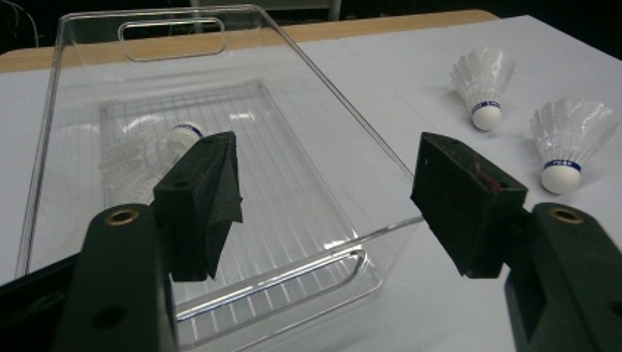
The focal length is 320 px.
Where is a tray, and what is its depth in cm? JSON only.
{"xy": [273, 106], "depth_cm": 31.6}
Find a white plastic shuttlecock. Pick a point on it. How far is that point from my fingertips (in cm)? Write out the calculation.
Where the fingertips would meet: pixel (325, 162), depth ≈ 10.8 cm
White plastic shuttlecock: pixel (572, 122), depth ≈ 26.5 cm
Forward = object depth − fingertip depth = 26.5 − 10.8 = 15.7 cm
Right of the fingertips ≈ 21.5 cm
Down from the fingertips ≈ -4.1 cm
Straight-line distance = √(forward² + right² + down²) = √(15.7² + 21.5² + (-4.1)²) = 26.9 cm
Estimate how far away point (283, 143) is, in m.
0.279
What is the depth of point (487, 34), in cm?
50.4
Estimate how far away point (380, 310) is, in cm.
18.3
